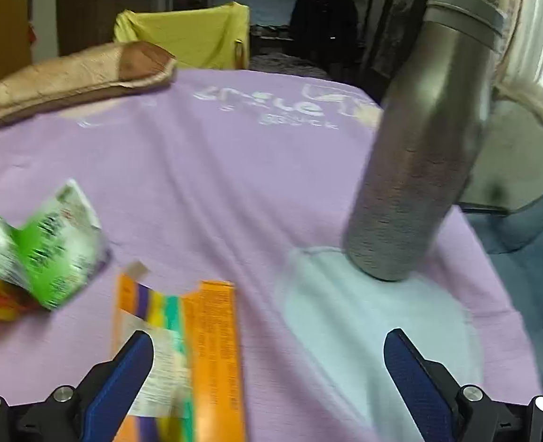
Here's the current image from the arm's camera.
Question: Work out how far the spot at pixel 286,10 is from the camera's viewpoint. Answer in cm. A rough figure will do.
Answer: around 383cm

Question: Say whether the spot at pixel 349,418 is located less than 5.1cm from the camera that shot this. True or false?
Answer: false

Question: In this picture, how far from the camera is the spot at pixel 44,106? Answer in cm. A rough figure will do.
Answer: around 45cm

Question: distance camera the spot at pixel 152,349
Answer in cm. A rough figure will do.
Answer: around 10cm

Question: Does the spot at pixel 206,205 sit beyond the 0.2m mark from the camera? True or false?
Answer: true

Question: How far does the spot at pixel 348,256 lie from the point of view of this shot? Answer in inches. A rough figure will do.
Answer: around 9in

